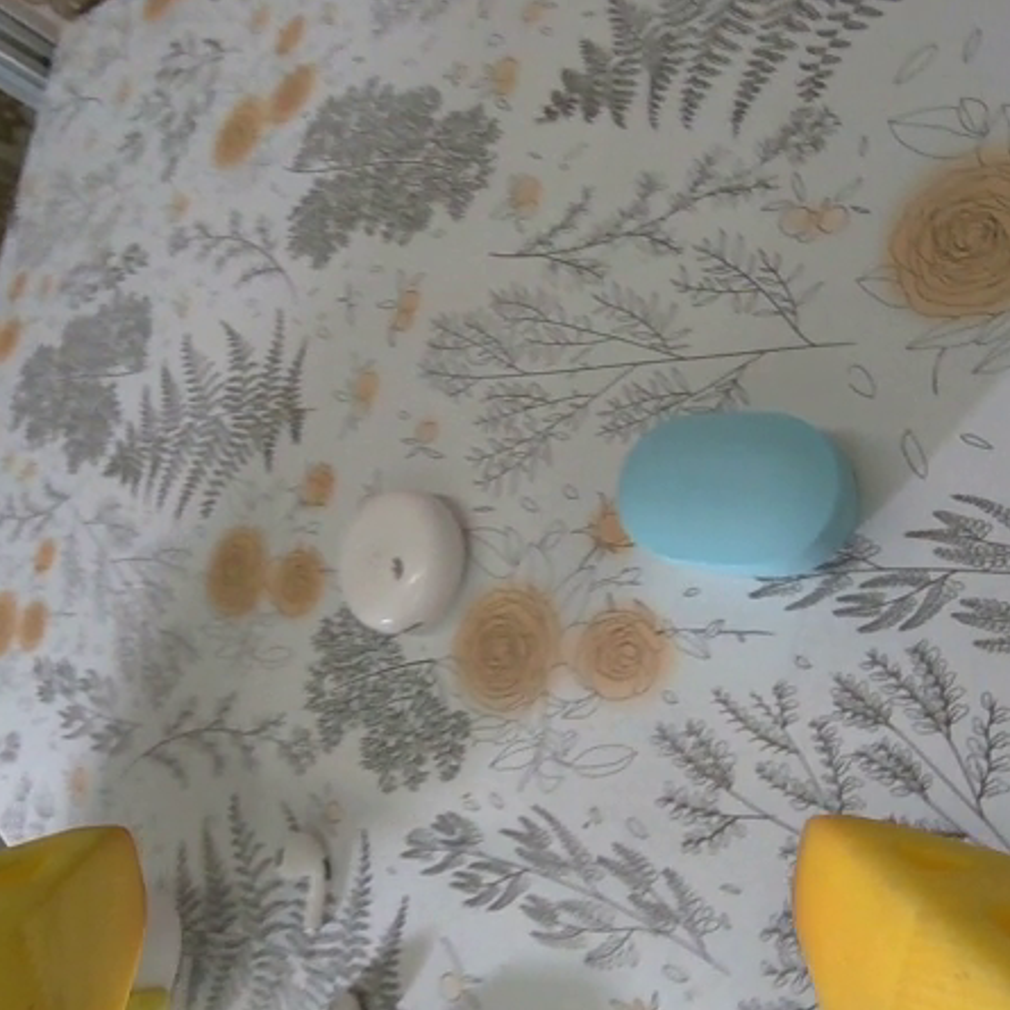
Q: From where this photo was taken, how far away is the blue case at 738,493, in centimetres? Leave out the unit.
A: 21.9
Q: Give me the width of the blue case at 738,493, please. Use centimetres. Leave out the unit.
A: 4.1
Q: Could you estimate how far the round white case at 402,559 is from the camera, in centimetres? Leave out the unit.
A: 29.2
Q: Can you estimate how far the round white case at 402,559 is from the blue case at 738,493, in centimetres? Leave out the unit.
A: 11.6
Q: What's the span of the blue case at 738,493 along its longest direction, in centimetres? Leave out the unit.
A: 6.0
